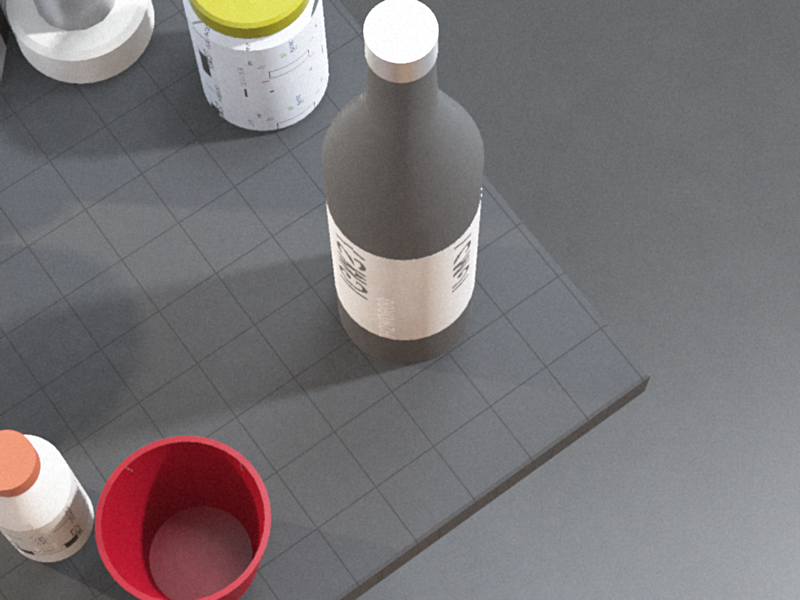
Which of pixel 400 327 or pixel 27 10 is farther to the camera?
pixel 27 10

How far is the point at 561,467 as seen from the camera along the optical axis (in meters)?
1.82

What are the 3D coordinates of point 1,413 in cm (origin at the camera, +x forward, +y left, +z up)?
(97.1, 22.0, -6.3)

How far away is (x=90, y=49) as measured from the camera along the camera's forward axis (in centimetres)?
101.6

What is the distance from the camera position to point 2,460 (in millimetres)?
843

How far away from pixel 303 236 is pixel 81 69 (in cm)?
16.5

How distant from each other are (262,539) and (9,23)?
38.5cm

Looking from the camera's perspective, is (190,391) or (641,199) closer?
(190,391)

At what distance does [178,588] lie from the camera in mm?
931

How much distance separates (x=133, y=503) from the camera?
0.90 m

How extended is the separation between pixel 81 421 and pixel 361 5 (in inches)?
44.72

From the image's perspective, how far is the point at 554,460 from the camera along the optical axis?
1.82 meters

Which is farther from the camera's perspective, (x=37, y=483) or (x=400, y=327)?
(x=400, y=327)

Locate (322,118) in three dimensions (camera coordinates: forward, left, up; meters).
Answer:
(1.037, 0.046, 0.107)

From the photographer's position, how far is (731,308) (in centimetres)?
188.1

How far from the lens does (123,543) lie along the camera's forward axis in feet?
2.94
